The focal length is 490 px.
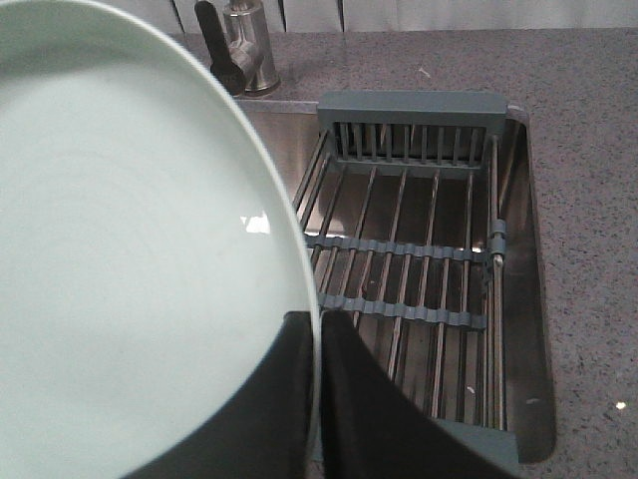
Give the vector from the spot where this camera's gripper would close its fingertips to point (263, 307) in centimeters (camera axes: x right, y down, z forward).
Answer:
(-1.5, -0.6, 2.0)

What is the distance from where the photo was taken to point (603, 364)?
0.278m

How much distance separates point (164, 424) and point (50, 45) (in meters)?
0.115

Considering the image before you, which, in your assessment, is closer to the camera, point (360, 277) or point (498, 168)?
point (360, 277)

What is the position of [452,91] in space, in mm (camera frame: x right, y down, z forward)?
(138, -136, 510)

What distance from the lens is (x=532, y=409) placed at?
274 mm

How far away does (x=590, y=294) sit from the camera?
12.23 inches

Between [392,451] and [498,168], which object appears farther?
[498,168]

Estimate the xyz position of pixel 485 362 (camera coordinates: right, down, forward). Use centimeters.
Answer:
(10.5, 8.7, 31.0)

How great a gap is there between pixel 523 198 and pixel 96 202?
1.127ft

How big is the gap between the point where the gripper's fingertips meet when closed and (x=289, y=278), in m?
0.023

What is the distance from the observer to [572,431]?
0.255m

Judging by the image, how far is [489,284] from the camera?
0.350 m

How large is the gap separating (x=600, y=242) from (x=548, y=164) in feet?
0.298

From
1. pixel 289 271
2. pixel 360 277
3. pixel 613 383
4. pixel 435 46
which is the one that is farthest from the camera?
pixel 435 46

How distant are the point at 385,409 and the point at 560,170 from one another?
14.87 inches

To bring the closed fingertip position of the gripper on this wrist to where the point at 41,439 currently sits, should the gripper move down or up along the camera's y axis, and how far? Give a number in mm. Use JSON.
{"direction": "down", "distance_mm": 35}

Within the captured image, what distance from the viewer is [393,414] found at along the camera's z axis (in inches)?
2.94

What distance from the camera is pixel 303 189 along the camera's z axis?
1.546 feet

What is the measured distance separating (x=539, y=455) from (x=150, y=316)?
0.213 m

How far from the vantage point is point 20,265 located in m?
0.155

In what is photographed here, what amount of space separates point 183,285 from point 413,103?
0.401 m

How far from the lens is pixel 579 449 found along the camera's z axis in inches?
9.78

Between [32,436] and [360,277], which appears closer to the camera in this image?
[32,436]

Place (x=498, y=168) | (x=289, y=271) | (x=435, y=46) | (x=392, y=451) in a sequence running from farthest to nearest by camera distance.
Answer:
(x=435, y=46)
(x=498, y=168)
(x=289, y=271)
(x=392, y=451)

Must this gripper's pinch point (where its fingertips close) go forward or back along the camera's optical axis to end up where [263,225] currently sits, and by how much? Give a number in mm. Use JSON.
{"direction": "forward", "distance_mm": 20}

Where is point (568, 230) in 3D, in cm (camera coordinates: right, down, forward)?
(17.7, 0.4, 35.2)
